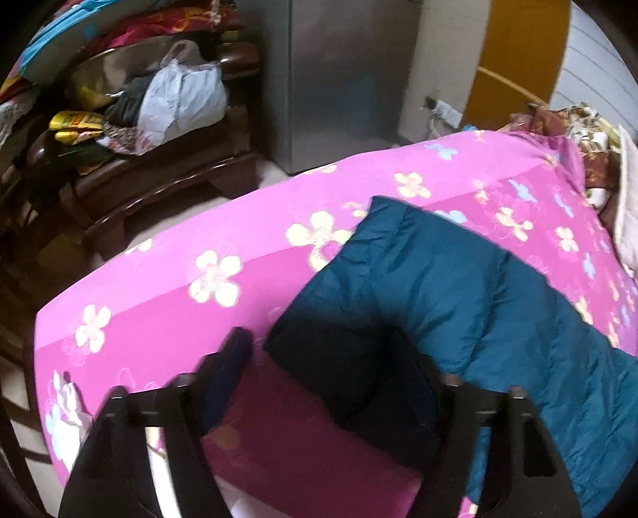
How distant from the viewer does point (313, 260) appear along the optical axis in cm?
13.2

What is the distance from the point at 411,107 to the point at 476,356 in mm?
1388

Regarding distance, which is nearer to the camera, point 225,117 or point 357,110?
point 225,117

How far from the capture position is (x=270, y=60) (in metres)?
0.52

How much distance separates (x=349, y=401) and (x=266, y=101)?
853 millimetres

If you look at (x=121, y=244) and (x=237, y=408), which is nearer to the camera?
(x=237, y=408)

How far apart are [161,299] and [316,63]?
2.445ft

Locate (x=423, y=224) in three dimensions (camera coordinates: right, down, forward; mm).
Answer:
(67, -28, 146)

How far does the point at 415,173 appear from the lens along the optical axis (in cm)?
18.3

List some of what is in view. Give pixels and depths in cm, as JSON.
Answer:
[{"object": "grey cabinet", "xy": [339, 80], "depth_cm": 61.9}, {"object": "wooden bench", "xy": [160, 179], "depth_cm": 56.0}]

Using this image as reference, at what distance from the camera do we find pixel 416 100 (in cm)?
100.9

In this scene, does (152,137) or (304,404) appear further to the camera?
(152,137)

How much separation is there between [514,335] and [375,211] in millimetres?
117

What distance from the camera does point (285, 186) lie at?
16.5 centimetres

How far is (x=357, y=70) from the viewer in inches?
24.15

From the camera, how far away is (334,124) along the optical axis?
76.8 cm

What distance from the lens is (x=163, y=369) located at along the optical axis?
93 millimetres

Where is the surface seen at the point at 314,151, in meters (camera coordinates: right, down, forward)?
(-0.020, -0.419, 0.818)
